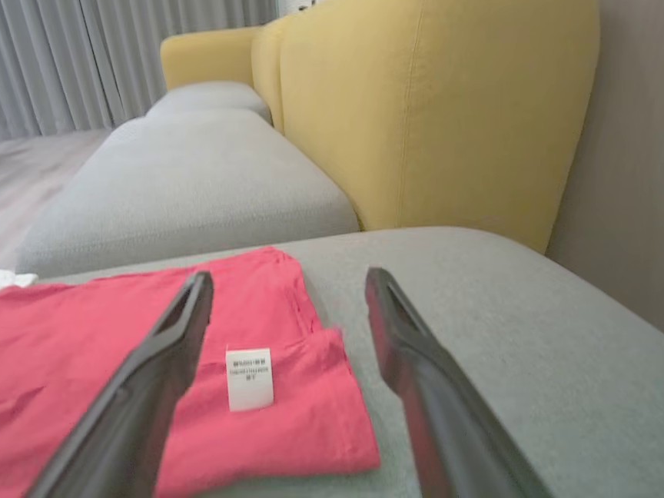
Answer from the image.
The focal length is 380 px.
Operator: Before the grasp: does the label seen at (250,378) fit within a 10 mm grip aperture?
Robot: No
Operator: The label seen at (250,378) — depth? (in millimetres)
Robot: 214 mm
